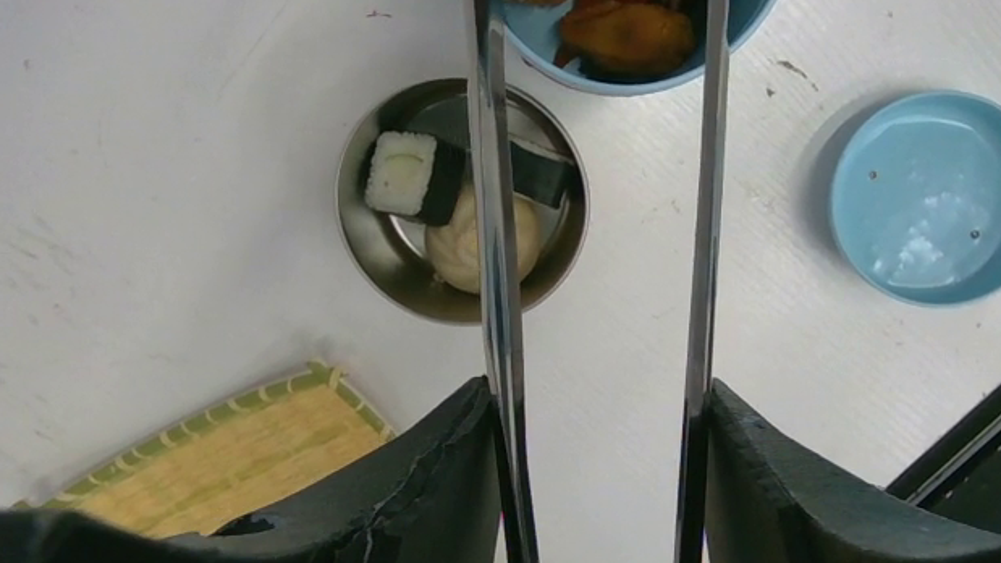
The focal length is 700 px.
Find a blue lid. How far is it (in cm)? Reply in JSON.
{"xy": [943, 175], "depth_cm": 38.0}
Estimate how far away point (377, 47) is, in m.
0.354
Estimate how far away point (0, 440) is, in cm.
40.7
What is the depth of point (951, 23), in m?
0.365
